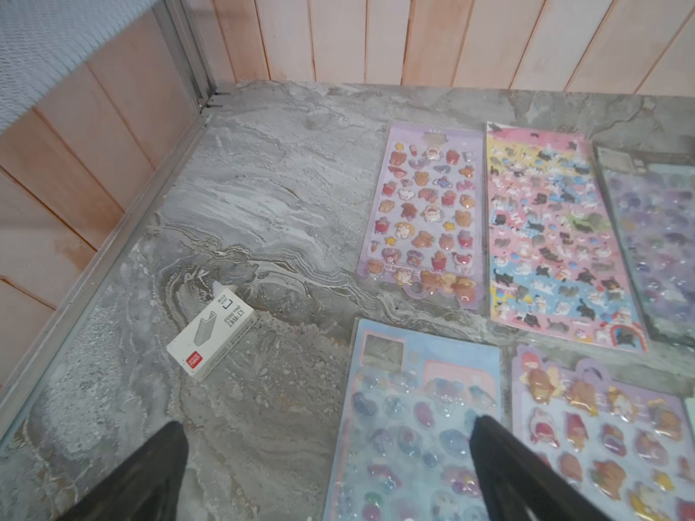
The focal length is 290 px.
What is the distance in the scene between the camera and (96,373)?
0.196 meters

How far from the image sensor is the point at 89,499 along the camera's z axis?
60 mm

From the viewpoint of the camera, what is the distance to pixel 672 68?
35.2 cm

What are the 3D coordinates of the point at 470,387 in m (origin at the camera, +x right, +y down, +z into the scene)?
(0.077, 0.075, 0.188)

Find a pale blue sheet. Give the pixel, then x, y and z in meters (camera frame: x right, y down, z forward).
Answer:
(416,406), at (0.042, 0.085, 0.182)

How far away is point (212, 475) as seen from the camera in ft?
0.538

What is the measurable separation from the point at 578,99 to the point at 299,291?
1.236 ft

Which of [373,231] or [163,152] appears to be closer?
[373,231]

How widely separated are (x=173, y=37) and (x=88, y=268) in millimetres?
285

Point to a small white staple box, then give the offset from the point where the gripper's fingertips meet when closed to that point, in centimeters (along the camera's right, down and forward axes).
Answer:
(211, 335), offset (-8.7, -0.4, 9.9)

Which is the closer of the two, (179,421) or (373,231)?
(179,421)

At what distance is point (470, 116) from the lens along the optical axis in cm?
34.2

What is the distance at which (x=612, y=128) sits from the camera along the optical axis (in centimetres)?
32.1

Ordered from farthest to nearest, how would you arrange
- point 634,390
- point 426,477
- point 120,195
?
point 120,195 → point 634,390 → point 426,477

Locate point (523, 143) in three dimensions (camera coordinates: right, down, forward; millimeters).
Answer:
(179, -112, 312)

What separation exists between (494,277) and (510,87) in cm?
28.2

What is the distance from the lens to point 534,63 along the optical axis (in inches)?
14.27

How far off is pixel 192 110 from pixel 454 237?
38.4cm

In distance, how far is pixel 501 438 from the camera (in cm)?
8.0
